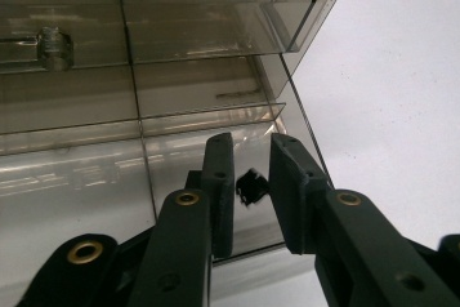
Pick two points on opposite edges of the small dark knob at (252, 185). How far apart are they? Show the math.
Actual size ≈ 1.3 cm
Opposite edges: (240, 196), (263, 177)
Size in the image = √((263 - 240)² + (196 - 177)²) = 30 px
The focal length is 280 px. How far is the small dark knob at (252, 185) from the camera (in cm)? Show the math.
Depth = focal length × actual size / size in the image = 280 × 1.3 / 30 = 12.1 cm
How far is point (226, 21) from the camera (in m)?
0.11
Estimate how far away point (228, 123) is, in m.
0.15
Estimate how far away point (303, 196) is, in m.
0.08
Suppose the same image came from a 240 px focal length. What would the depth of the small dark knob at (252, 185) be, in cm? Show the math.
Depth = focal length × actual size / size in the image = 240 × 1.3 / 30 = 10.4 cm
